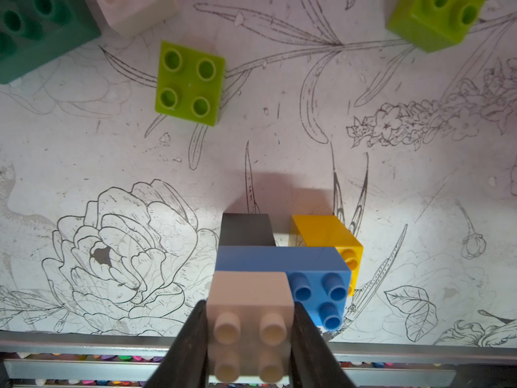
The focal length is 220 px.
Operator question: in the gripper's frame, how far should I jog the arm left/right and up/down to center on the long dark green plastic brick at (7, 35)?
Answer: It's 11.3 centimeters left and 10.3 centimeters up in the gripper's frame.
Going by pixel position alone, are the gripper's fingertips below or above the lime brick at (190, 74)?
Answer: The gripper's fingertips appear below the lime brick at (190, 74) in the picture.
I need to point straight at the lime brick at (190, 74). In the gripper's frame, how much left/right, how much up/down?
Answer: The sideways and vertical offset from the gripper's axis to the lime brick at (190, 74) is 3.0 centimeters left and 8.7 centimeters up.
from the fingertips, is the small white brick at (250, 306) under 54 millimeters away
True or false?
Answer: true
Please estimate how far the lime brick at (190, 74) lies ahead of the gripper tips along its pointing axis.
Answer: Roughly 5.7 centimeters.
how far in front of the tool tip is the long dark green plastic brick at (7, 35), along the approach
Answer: I'd say 5.8 centimeters.
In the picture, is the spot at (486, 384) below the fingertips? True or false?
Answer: True.
